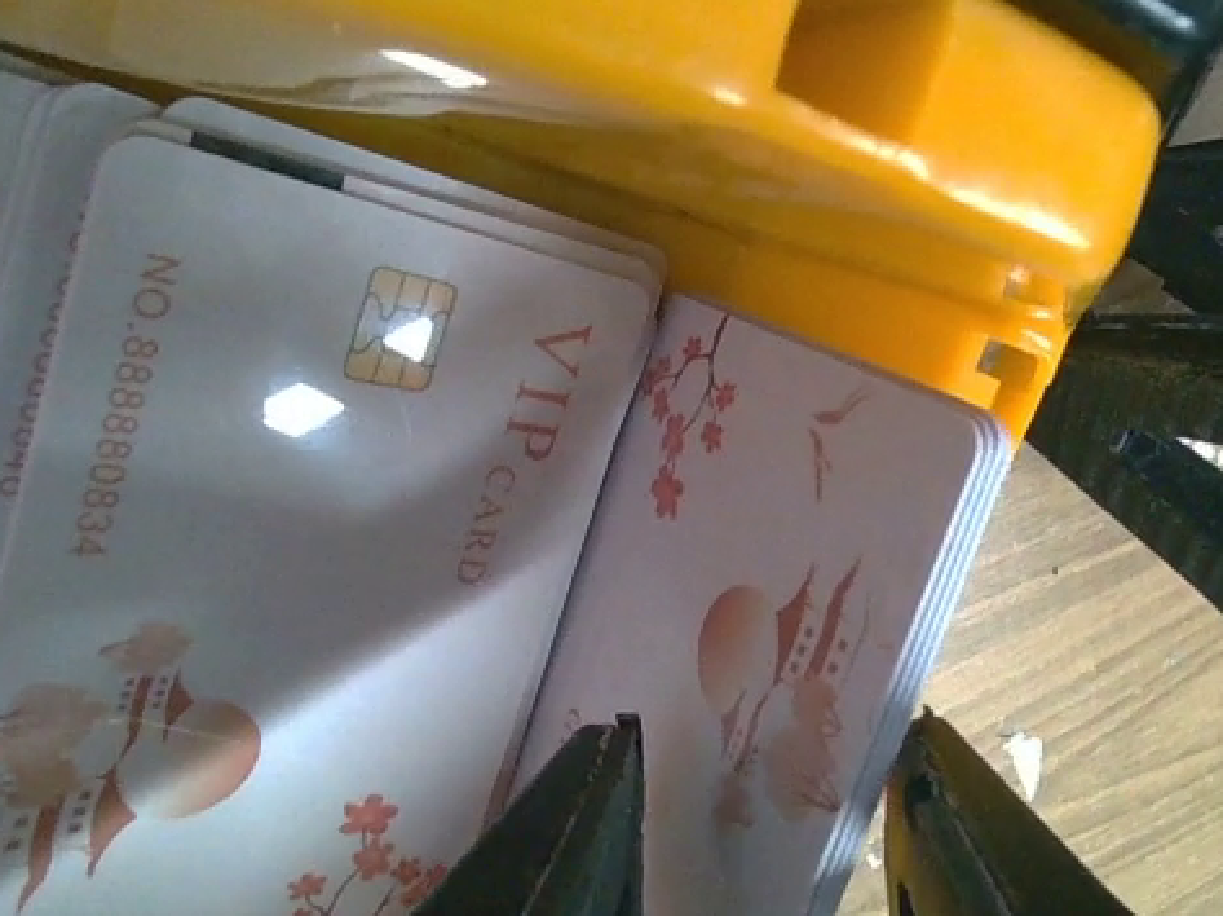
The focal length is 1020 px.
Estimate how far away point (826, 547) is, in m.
0.087
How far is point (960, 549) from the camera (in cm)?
7.8
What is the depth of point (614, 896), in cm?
8.5
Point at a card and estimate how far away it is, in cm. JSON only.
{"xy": [329, 410], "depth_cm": 9.3}
